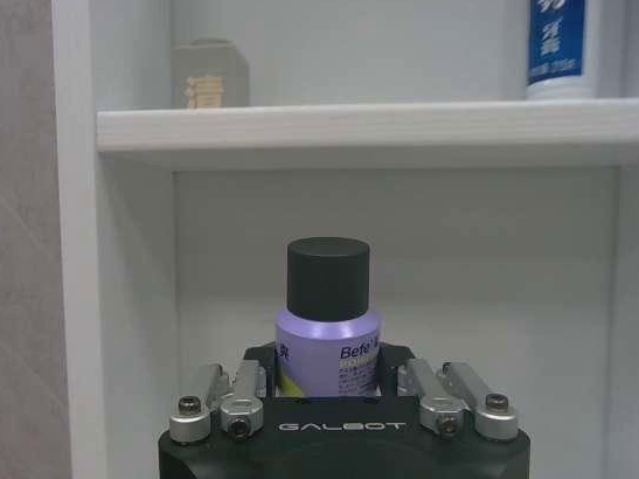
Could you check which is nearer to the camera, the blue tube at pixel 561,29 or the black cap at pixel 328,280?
black cap
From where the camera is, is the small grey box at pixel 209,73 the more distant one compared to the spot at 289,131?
yes
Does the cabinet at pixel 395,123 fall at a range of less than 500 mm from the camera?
yes
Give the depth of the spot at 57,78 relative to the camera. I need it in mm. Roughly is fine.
190
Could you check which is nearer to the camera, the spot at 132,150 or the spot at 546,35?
spot at 132,150
